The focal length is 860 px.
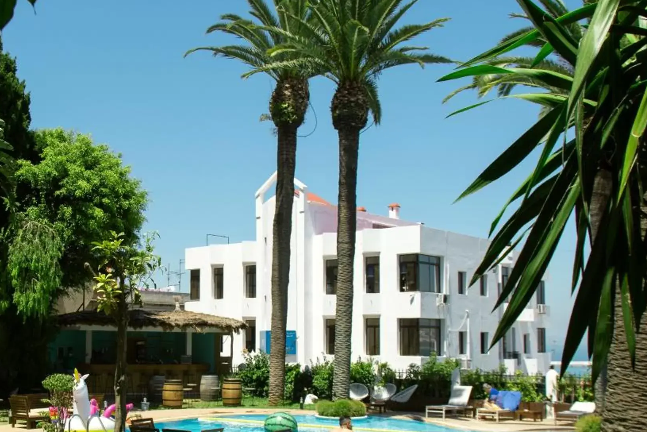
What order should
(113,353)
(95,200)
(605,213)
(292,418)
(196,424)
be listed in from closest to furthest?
(605,213) < (292,418) < (196,424) < (95,200) < (113,353)

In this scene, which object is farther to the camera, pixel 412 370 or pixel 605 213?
pixel 412 370

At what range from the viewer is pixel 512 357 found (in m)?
44.4

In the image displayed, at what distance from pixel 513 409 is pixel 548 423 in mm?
2025

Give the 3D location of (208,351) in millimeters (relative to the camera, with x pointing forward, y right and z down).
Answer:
(40671, -5539, 6485)

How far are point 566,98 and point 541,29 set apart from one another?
0.60 m

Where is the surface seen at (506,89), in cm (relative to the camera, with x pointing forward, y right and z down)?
(2373, 483, -336)

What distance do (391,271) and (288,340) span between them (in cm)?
671

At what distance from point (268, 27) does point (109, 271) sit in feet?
53.3

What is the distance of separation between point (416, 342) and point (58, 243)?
670 inches

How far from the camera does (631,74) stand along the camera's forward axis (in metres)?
4.09

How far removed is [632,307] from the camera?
3918 mm

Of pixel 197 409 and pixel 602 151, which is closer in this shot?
pixel 602 151

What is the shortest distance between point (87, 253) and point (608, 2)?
2813 cm

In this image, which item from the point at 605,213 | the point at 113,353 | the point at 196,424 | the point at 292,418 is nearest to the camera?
the point at 605,213

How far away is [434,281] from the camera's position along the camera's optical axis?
39311mm

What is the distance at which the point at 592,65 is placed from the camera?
139 inches

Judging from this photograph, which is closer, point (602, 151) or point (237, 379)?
point (602, 151)

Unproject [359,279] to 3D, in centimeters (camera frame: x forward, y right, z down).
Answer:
(3959, 160, 293)

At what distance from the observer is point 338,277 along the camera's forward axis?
1167 inches

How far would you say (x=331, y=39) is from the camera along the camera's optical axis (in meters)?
29.0

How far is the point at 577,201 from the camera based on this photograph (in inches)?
153

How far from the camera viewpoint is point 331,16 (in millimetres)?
28632
